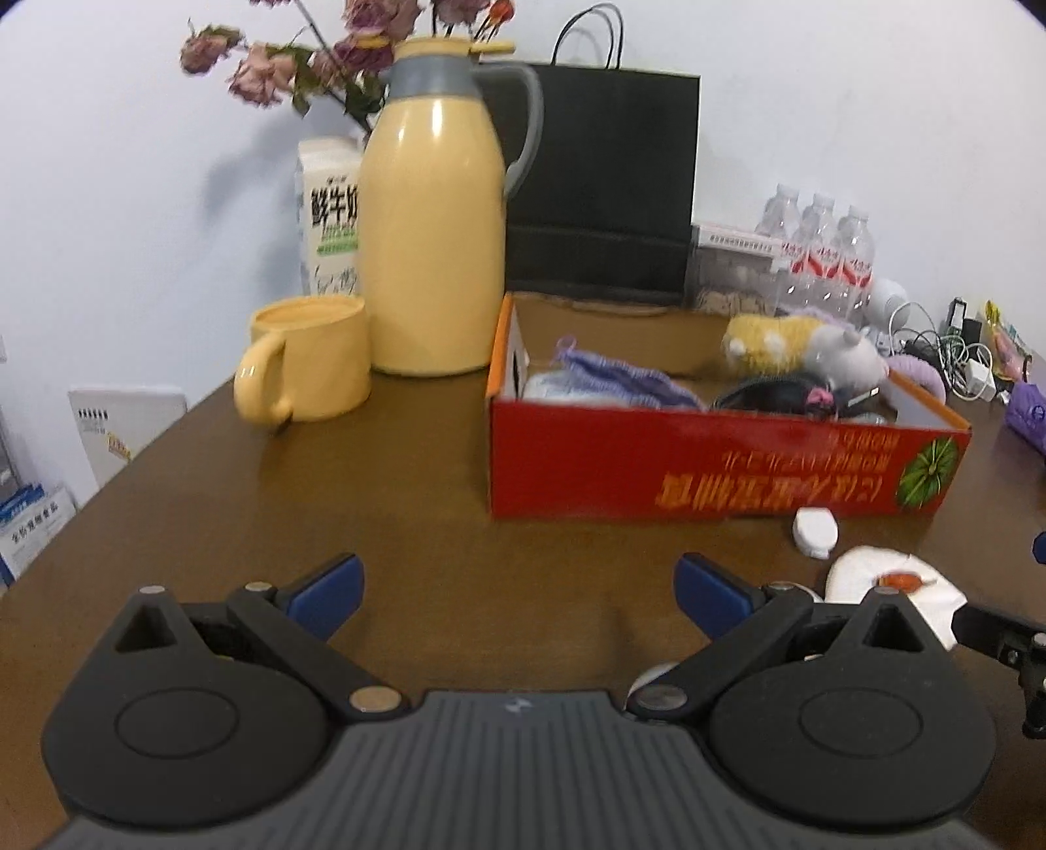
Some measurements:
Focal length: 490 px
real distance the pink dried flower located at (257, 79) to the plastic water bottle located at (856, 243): 77.7 cm
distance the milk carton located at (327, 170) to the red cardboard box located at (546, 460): 41.1 cm
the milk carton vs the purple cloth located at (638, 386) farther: the milk carton
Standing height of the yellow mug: 7.6 cm
